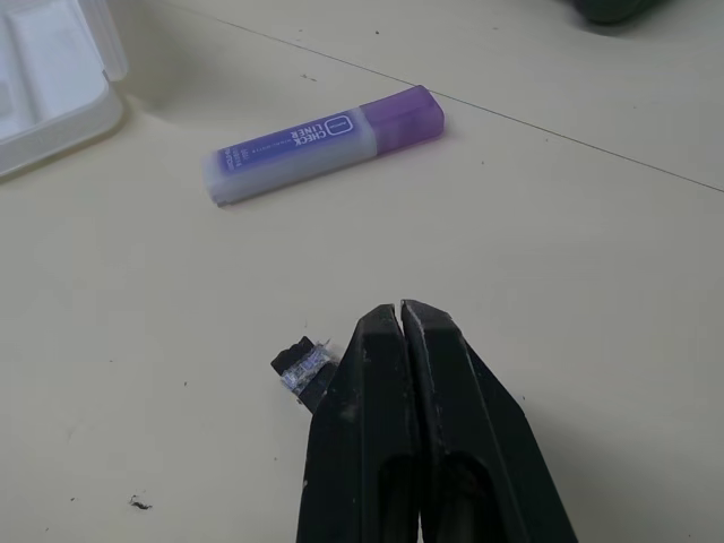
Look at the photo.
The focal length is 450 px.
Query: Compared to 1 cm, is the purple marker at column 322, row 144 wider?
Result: Yes.
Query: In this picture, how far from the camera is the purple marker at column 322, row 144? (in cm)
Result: 20.5 cm from the camera.
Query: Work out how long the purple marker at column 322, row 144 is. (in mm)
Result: 115 mm or so.
